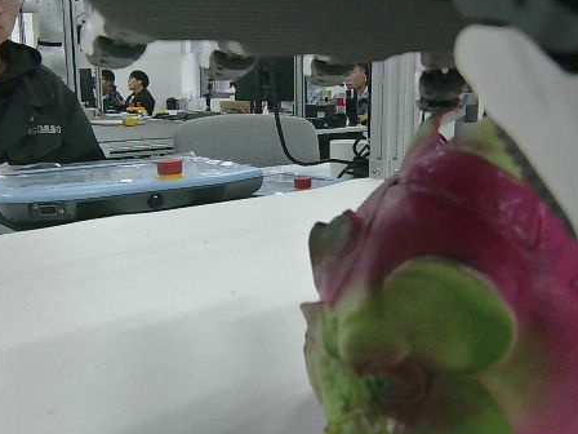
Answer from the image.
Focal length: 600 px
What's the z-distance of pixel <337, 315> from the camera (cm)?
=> 15.6 cm.
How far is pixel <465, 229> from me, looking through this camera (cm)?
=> 14.3 cm.
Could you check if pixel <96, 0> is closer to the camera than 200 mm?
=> Yes.
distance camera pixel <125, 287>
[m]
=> 0.352 m.
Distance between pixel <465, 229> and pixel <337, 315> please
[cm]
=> 3.9 cm.
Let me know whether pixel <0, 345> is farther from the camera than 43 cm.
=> No.
